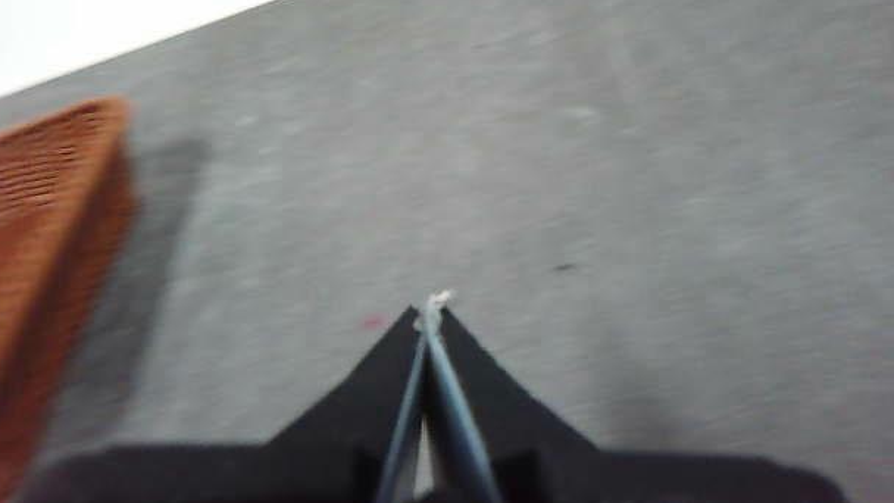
Need depth of the brown woven basket at pixel (43, 187) from the camera.
~45cm
can u tell if the brown woven basket at pixel (43, 187) is left or right of gripper
Left
